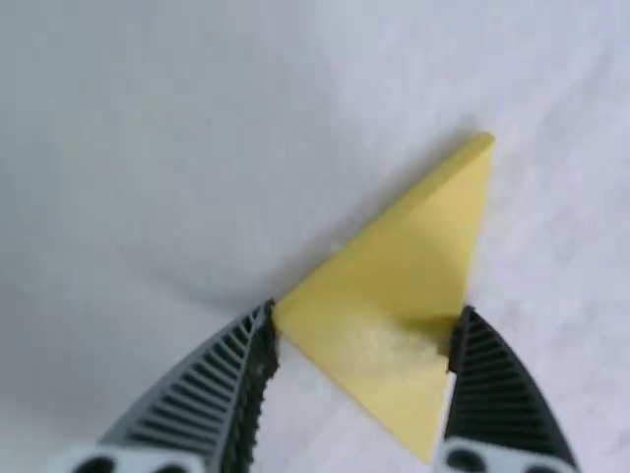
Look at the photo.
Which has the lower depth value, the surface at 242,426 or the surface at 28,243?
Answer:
surface at 242,426
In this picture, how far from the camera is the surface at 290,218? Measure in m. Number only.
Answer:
0.111
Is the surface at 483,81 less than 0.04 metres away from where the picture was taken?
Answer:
No
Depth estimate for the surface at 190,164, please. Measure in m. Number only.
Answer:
0.107
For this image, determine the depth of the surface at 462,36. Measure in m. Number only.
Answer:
0.097
